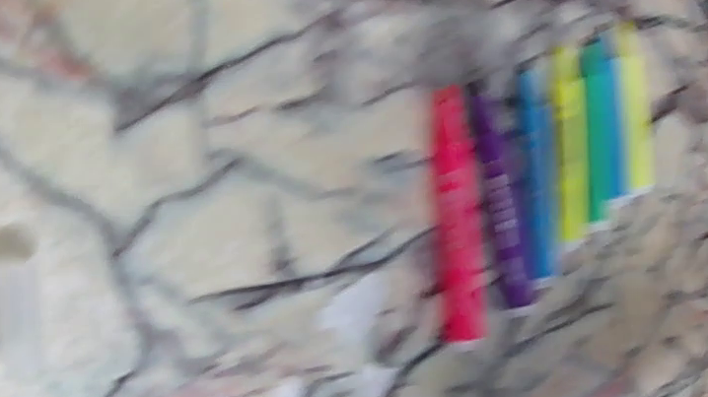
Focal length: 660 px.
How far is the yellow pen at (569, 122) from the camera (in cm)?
39.5
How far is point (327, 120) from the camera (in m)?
0.27
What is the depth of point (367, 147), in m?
0.28
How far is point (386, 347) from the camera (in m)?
0.28
